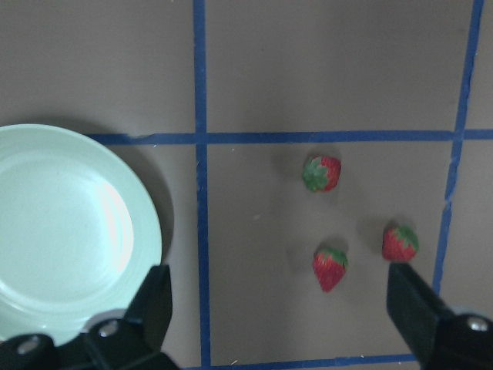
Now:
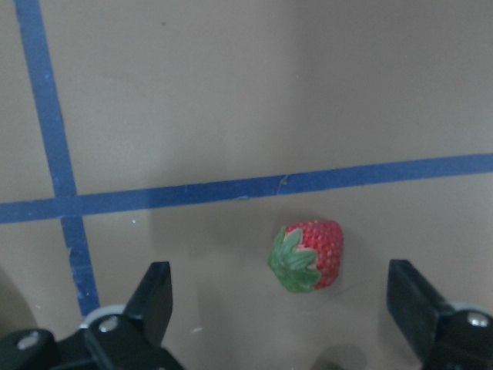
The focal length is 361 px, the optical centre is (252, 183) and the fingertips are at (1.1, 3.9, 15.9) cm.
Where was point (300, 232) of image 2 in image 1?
[320, 158]
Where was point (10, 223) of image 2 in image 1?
[170, 144]
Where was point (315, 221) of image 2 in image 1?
[327, 158]
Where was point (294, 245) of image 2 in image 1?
[316, 164]
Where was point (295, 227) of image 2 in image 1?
[317, 156]
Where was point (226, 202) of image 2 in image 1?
[281, 144]
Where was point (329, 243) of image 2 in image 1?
[334, 166]
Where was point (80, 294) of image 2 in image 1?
[198, 188]
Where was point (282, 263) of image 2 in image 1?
[310, 173]
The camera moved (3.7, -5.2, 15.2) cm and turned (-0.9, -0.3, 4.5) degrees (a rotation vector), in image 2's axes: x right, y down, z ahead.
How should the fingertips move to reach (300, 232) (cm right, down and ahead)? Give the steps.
Match in image 1: (320, 158)
Lens distortion: small
Without the rotation = (320, 158) rotated by (0.9, 0.3, -4.5) degrees = (320, 147)
Parallax in y = 147 - 232 = -85 px
Pixels from centre = 147 - 183 = -36 px
Depth = (focal length * move down - pixels from centre * move ahead) / parallax = (361 * (-5.2) - (-36) * 15.2) / (-85) = (-1877.2 - (-547.2)) / (-85) = -1330 / (-85) = 15.6 cm
Right of the camera = (x - centre x) * depth / focal length = (300 - 252) * 15.6 / 361 = 2.1 cm
Down from the camera = (y - centre y) * depth / focal length = (232 - 183) * 15.6 / 361 = 2.1 cm
Offset = (right, down, depth) - fingertips = (2.1, 2.1, 15.6) - (1.1, 3.9, 15.9) = (1.0, -1.8, -0.3) cm
If I closed now, would that point be between the fingertips? maybe
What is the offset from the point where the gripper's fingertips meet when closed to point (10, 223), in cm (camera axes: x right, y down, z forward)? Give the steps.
Match in image 1: (170, 144)
Lens distortion: small
Without the rotation = (170, 144) rotated by (0.9, 0.3, -4.5) degrees = (169, 145)
Parallax in x = 169 - 10 = 159 px
Pixels from centre = 169 - 252 = -83 px
Depth = (focal length * move right - pixels from centre * move ahead) / parallax = (361 * 3.7 - (-83) * 15.2) / 159 = (1335.7 - (-1261.6)) / 159 = 2597.3 / 159 = 16.3 cm
Right of the camera = (x - centre x) * depth / focal length = (10 - 252) * 16.3 / 361 = -10.9 cm
Down from the camera = (y - centre y) * depth / focal length = (223 - 183) * 16.3 / 361 = 1.8 cm
Offset = (right, down, depth) - fingertips = (-10.9, 1.8, 16.3) - (1.1, 3.9, 15.9) = (-12.0, -2.1, 0.4) cm
If I closed now, would that point be between the fingertips? no
